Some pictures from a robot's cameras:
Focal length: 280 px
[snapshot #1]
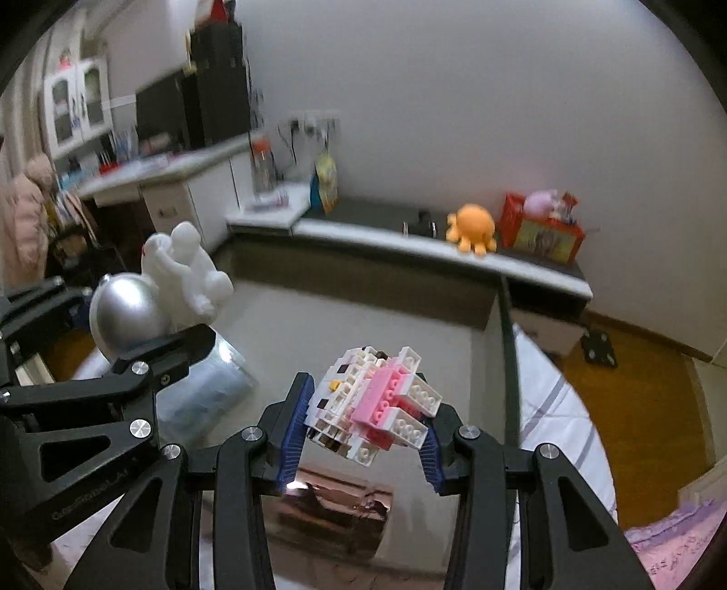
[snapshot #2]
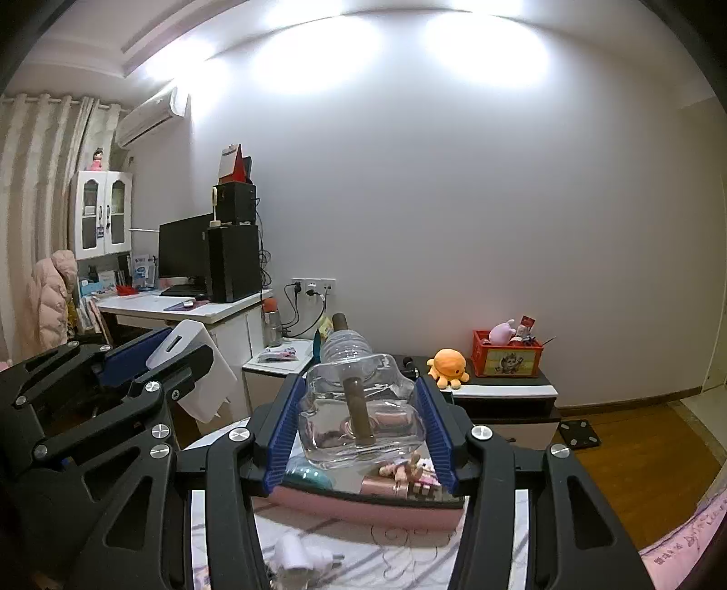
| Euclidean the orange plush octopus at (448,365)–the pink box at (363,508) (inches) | 37.6 |
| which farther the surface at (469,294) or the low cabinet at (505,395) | surface at (469,294) |
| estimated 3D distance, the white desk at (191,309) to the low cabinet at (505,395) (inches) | 56.1 |
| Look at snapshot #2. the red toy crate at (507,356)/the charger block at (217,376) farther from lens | red toy crate |
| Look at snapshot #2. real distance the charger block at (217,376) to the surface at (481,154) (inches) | 57.1 |
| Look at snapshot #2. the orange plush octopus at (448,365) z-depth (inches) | 44.2 |
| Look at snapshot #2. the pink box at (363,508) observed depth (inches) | 9.7 |
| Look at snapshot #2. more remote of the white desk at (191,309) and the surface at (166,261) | surface at (166,261) |
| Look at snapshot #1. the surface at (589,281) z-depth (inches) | 42.9 |
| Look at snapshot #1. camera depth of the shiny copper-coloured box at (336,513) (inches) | 4.2 |
